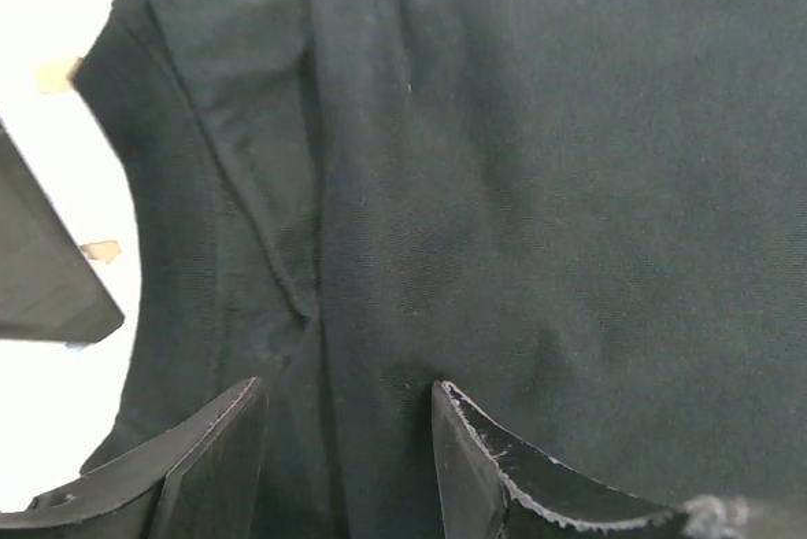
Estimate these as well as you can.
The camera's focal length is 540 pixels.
The axial distance from the jaws to the black t-shirt located at [547, 176] is 2 inches.
The side of the gripper that the black t-shirt located at [547, 176] is on is the right.
